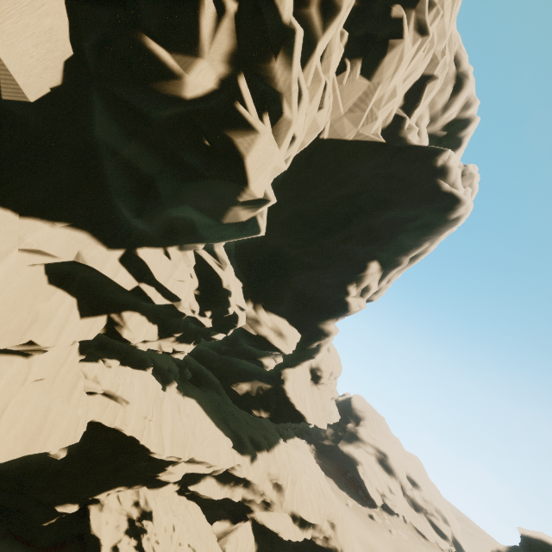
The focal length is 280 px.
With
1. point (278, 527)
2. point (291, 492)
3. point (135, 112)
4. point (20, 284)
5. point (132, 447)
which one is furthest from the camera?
point (291, 492)

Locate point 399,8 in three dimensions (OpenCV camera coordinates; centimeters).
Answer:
(632, -1368, 1409)

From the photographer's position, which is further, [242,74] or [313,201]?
[313,201]

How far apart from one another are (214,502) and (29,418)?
22.6 metres

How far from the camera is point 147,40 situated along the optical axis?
5.52 meters

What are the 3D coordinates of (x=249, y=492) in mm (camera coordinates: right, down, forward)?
(-2404, 19820, 25219)

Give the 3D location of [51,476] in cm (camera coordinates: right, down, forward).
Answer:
(-1100, 981, 1351)

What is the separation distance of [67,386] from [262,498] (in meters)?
23.9

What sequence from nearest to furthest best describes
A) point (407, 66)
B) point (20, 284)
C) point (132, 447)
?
point (20, 284) → point (132, 447) → point (407, 66)

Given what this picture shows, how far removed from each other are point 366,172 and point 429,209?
652cm

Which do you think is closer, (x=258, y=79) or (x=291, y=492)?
(x=258, y=79)

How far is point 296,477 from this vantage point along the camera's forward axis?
28.7m

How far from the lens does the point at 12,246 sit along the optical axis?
20.3 ft

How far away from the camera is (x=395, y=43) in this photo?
14398mm

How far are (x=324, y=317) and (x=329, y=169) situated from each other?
1449 centimetres

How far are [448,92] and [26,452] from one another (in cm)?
3144

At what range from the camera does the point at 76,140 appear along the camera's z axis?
6691mm

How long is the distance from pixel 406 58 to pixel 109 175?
17134 mm

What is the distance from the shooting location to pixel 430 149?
66.3ft

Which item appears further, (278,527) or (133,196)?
(278,527)

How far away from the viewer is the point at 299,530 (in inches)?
1034

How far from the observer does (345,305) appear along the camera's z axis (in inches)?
1087

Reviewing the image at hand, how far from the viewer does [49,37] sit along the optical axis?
4633 millimetres
